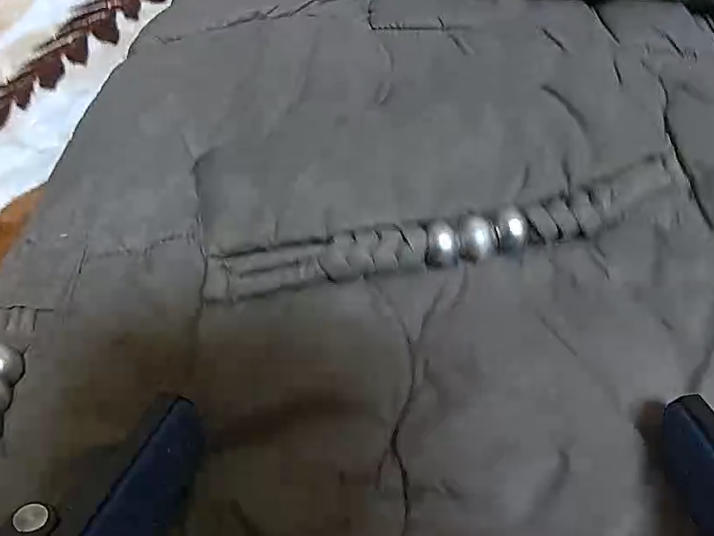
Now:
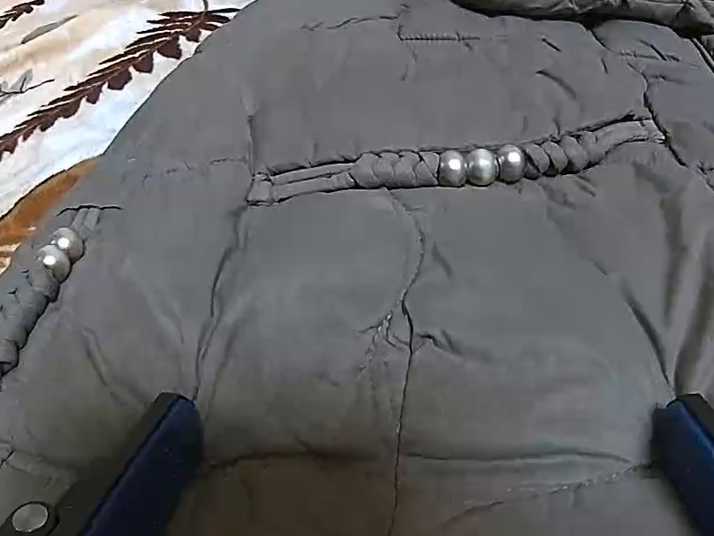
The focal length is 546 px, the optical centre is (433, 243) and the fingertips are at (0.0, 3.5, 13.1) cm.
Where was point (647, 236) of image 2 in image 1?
[670, 331]
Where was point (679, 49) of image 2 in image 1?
[696, 38]
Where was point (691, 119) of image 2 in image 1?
out of view
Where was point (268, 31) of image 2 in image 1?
[215, 22]
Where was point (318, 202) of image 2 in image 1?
[285, 303]
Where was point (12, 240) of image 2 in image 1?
out of view
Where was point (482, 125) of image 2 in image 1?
[475, 178]
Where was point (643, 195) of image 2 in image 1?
[666, 273]
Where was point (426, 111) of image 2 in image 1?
[407, 157]
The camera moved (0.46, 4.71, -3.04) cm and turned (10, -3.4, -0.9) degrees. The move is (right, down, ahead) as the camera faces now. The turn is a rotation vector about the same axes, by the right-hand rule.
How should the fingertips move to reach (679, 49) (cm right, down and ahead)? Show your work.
Match in image 1: (696, 38)
Lens distortion: large, but it has little effect on this depth
Without the rotation = (696, 38) rotated by (-10, 3.4, 0.9) degrees = (726, 141)
Parallax in y = 141 − 49 = 92 px
Pixels from centre = 141 − 243 = -102 px
Depth = (focal length × move down − pixels from centre × move ahead) ÷ parallax = (546 × 4.71 − (-102) × (-3.04)) ÷ 92 = (2571.66 − 310.08) ÷ 92 = 2261.58 ÷ 92 = 24.6 cm
Right of the camera ≈ 12.6 cm
Down from the camera ≈ -9.9 cm
Offset = (right, down, depth) − fingertips = (12.6, -9.9, 24.6) − (0.0, 3.5, 13.1) = (12.6, -13.4, 11.5) cm
Between the fingers? no
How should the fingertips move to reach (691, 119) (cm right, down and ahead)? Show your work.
Match in image 1: out of view, so can't triangulate
Depth by eye ≈ 18.0 cm
Right of the camera ≈ 9.4 cm
Down from the camera ≈ -4.5 cm
Offset = (right, down, depth) − fingertips = (9.4, -4.5, 18.0) − (0.0, 3.5, 13.1) = (9.4, -8.0, 4.9) cm
Between the fingers? no
